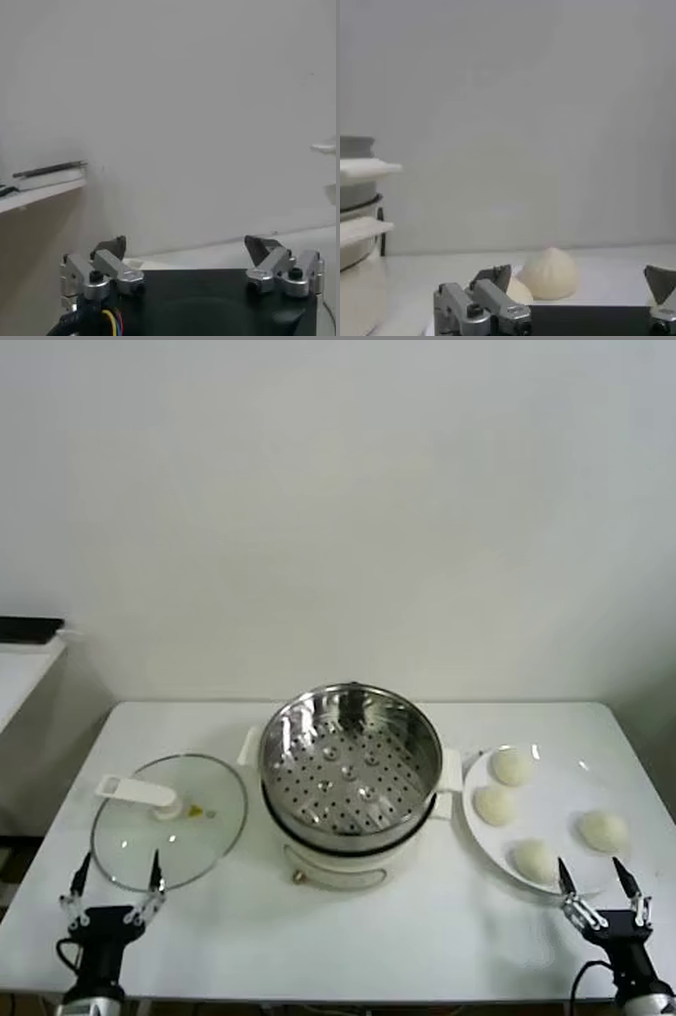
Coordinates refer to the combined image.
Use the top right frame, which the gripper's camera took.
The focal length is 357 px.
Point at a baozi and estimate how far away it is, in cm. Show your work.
Location: (548, 273)
Edges: (534, 256), (567, 295)
Apparent span = √((567 − 534)² + (295 − 256)²) = 51 px
Real span ≈ 6.6 cm
Distance = focal length × real span ÷ apparent span = 357 × 6.6 ÷ 51 = 46.2 cm
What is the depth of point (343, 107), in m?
0.637
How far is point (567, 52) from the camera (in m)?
0.607
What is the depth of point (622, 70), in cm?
61.8
